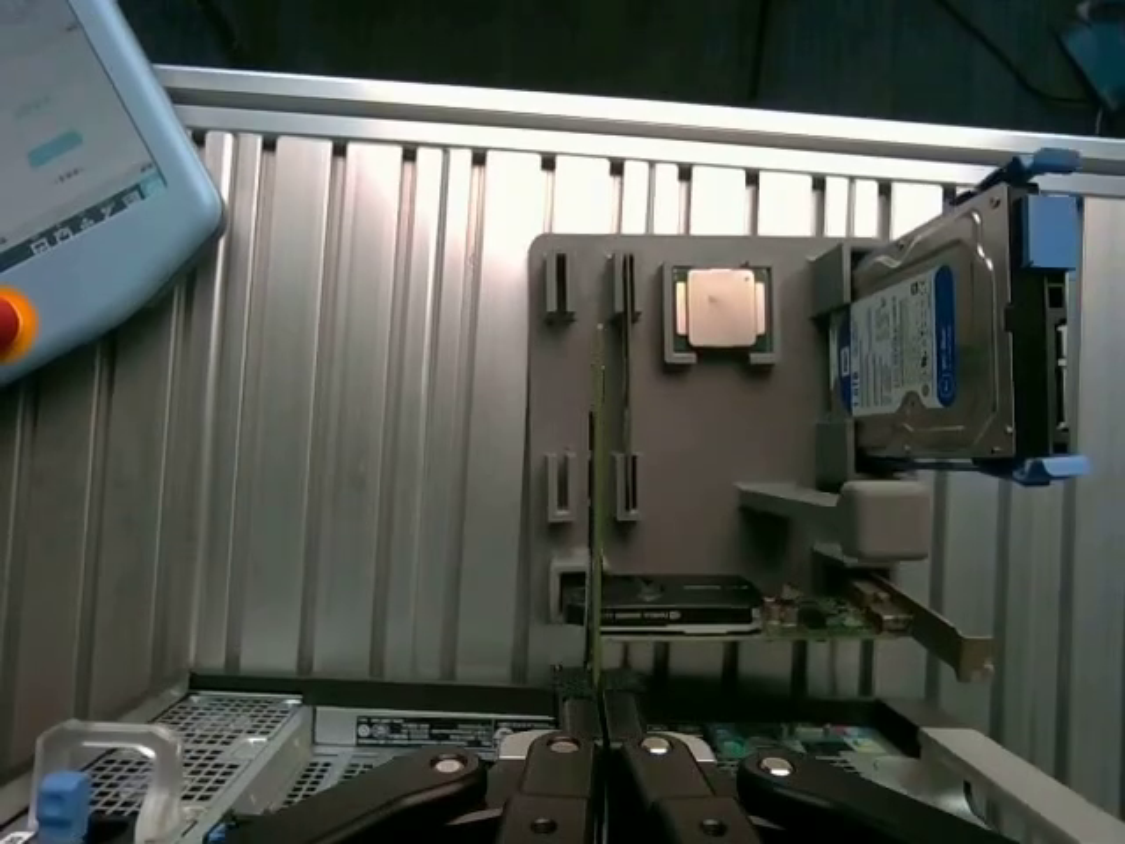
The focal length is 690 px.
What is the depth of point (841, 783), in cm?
9.7
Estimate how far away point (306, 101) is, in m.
0.390
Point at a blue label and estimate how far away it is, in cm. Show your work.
Pixel: (943, 280)
Edges: (944, 266), (944, 405)
Size in pixels = 405 - 266 = 139 px
Physical size ≈ 5.6 cm
Depth = focal length × physical size / size in pixels = 690 × 5.6 / 139 = 27.8 cm
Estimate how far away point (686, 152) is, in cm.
40.0
